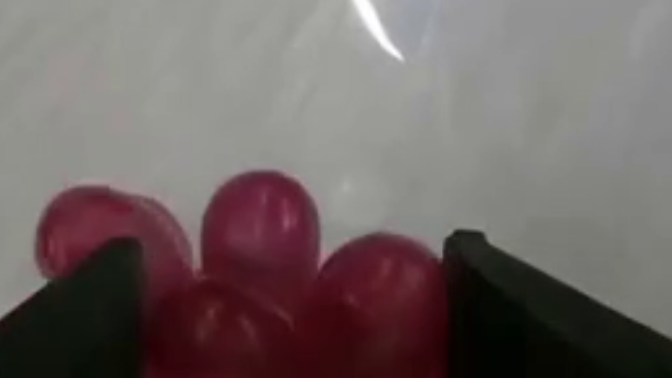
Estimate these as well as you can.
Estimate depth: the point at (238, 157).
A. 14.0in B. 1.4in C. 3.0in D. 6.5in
D. 6.5in

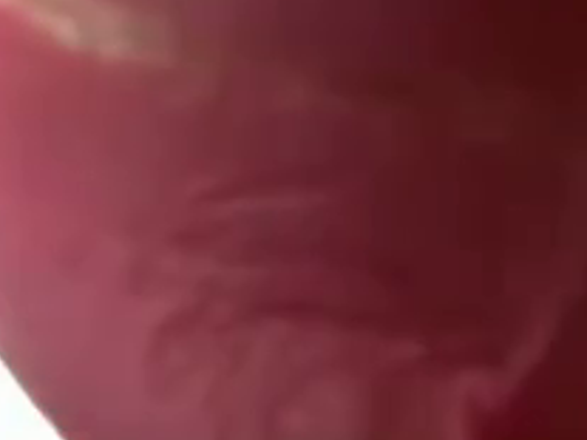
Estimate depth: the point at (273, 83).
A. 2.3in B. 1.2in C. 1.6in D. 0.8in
A. 2.3in

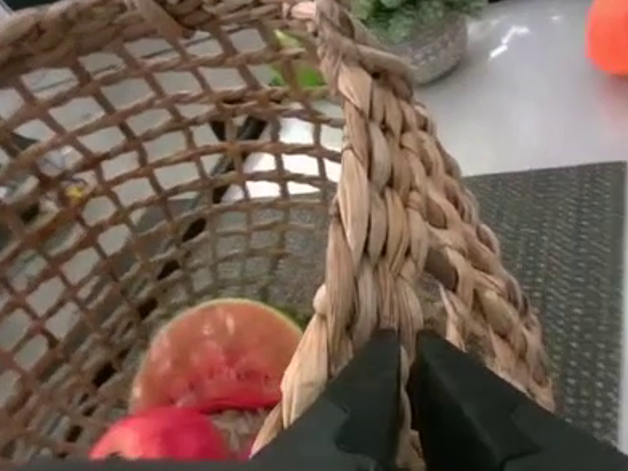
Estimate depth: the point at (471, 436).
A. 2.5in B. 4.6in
A. 2.5in

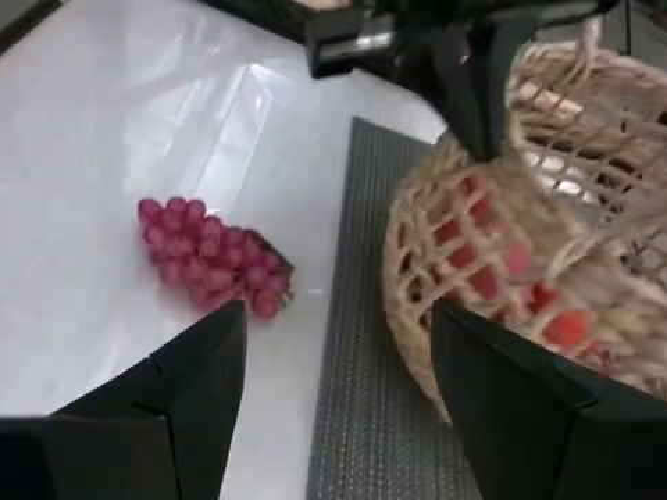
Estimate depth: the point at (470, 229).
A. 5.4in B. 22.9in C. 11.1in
C. 11.1in

